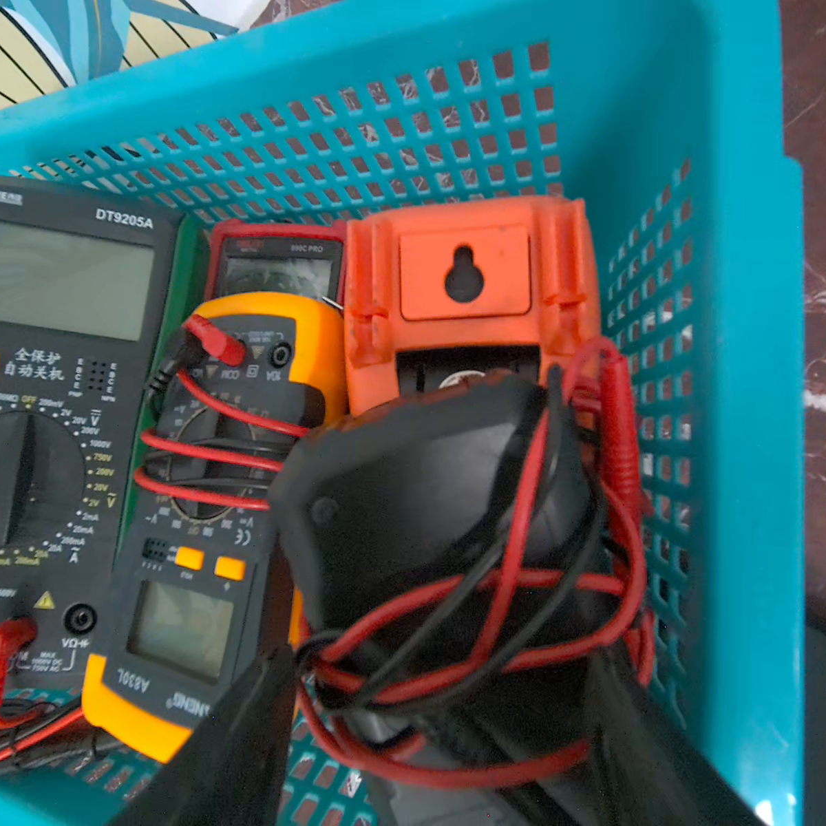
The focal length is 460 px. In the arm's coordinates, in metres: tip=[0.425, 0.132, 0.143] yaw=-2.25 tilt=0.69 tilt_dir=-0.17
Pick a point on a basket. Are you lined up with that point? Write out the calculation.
Basket: pixel (740, 286)
Going straight down, the gripper lands at: (434, 672)
Error right in the picture: about 0.062 m
Error up in the picture: about 0.076 m
Picture right, in the arm's axes = (cos(yaw), sin(yaw)) = (cos(-2.25), sin(-2.25)) = (-0.628, -0.778)
Picture up, in the arm's axes = (-sin(yaw), cos(yaw)) = (0.778, -0.628)
Move = error right * picture right + error up * picture up = 0.062 * (-0.628, -0.778) + 0.076 * (0.778, -0.628) = (0.020, -0.096) m
Target = tip + move = (0.425, 0.132) + (0.020, -0.096) = (0.445, 0.036) m
Length of the move = sqrt(0.020^2 + (-0.096)^2) = 0.098 m
Lined up (within 0.02 m)? 0.098 >= 0.02, so no
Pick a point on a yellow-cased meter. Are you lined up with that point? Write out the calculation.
Yellow-cased meter: pixel (211, 544)
Going straight down, the gripper lands at: (434, 672)
Error right in the picture: about -0.084 m
Error up in the picture: about 0.015 m
Picture right, in the arm's axes = (cos(yaw), sin(yaw)) = (cos(-2.25), sin(-2.25)) = (-0.628, -0.778)
Picture up, in the arm's axes = (-sin(yaw), cos(yaw)) = (0.778, -0.628)
Move = error right * picture right + error up * picture up = -0.084 * (-0.628, -0.778) + 0.015 * (0.778, -0.628) = (0.064, 0.056) m
Target = tip + move = (0.425, 0.132) + (0.064, 0.056) = (0.489, 0.188) m
Length of the move = sqrt(0.064^2 + 0.056^2) = 0.085 m
Lined up (within 0.02 m)? 0.085 >= 0.02, so no
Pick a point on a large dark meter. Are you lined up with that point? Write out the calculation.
Large dark meter: pixel (26, 428)
Going straight down, the gripper lands at: (434, 672)
Error right in the picture: about -0.158 m
Error up in the picture: about 0.051 m
Picture right, in the arm's axes = (cos(yaw), sin(yaw)) = (cos(-2.25), sin(-2.25)) = (-0.628, -0.778)
Picture up, in the arm's axes = (-sin(yaw), cos(yaw)) = (0.778, -0.628)
Move = error right * picture right + error up * picture up = -0.158 * (-0.628, -0.778) + 0.051 * (0.778, -0.628) = (0.139, 0.091) m
Target = tip + move = (0.425, 0.132) + (0.139, 0.091) = (0.564, 0.223) m
Length of the move = sqrt(0.139^2 + 0.091^2) = 0.166 m
Lined up (within 0.02 m)? 0.166 >= 0.02, so no
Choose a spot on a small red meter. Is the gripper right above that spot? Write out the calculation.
Small red meter: pixel (276, 265)
Going straight down, the gripper lands at: (434, 672)
Error right in the picture: about -0.104 m
Error up in the picture: about 0.123 m
Picture right, in the arm's axes = (cos(yaw), sin(yaw)) = (cos(-2.25), sin(-2.25)) = (-0.628, -0.778)
Picture up, in the arm's axes = (-sin(yaw), cos(yaw)) = (0.778, -0.628)
Move = error right * picture right + error up * picture up = -0.104 * (-0.628, -0.778) + 0.123 * (0.778, -0.628) = (0.161, 0.004) m
Target = tip + move = (0.425, 0.132) + (0.161, 0.004) = (0.586, 0.136) m
Length of the move = sqrt(0.161^2 + 0.004^2) = 0.161 m
Lined up (within 0.02 m)? 0.161 >= 0.02, so no
